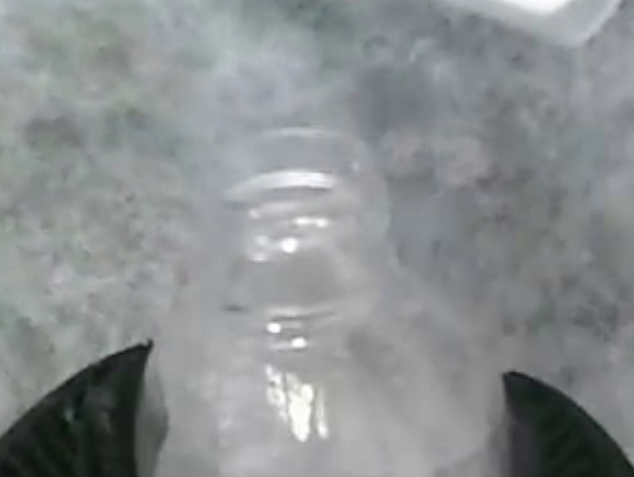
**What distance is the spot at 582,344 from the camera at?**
Roughly 14.0 centimetres.

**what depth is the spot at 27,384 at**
Roughly 15.1 centimetres.

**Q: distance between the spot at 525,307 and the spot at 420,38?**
Roughly 4.2 centimetres.

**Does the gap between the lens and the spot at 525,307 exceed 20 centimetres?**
No.

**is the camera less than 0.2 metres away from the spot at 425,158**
Yes.

